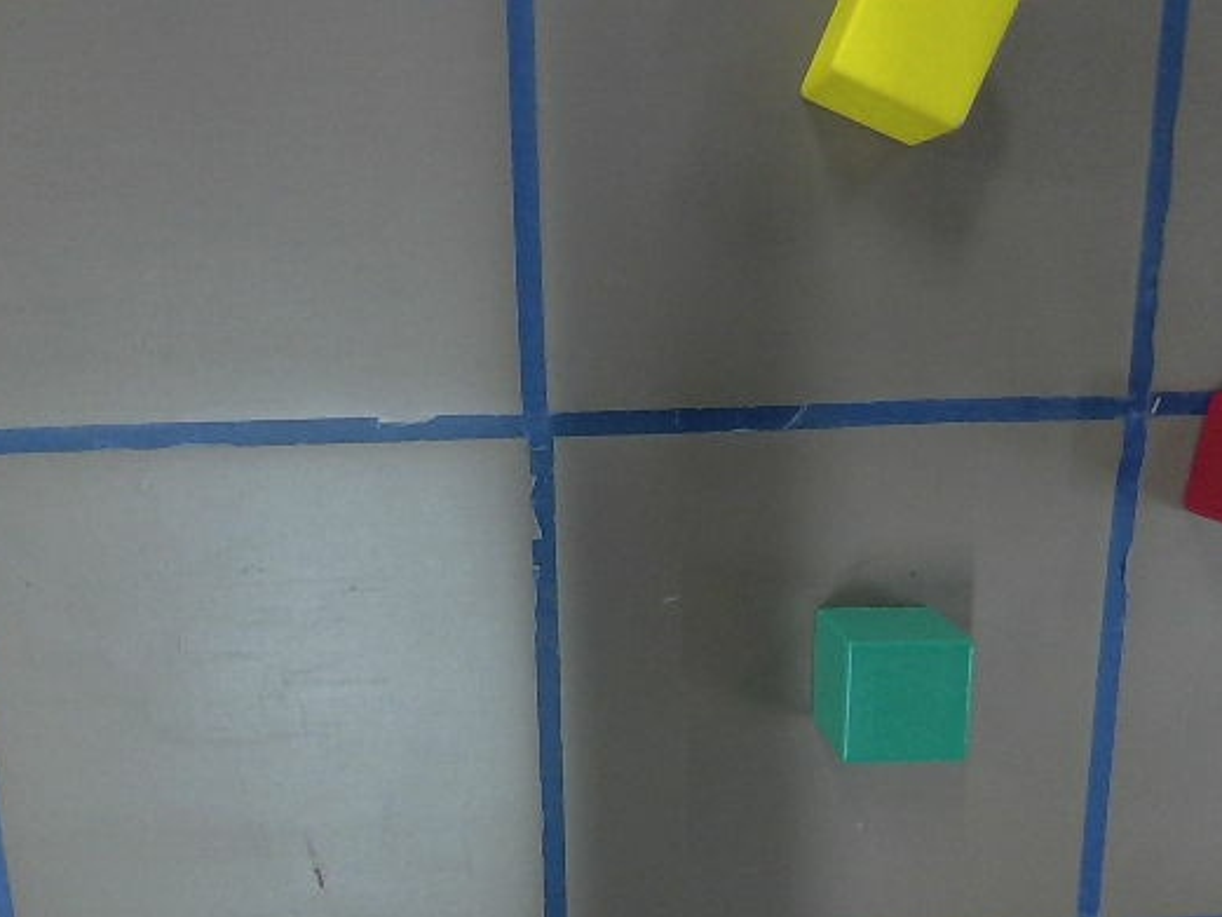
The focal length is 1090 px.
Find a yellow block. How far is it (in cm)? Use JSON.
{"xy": [913, 57], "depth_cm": 36.0}
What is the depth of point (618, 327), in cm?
42.6
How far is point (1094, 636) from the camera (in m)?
0.463
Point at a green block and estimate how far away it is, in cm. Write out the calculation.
Pixel: (892, 681)
Edge pixels: (812, 684), (974, 684)
Span in pixels = 974 − 812 = 162 px
Physical span ≈ 6.5 cm
Depth = focal length × physical span / span in pixels = 1090 × 6.5 / 162 = 43.7 cm
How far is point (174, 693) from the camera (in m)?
0.455
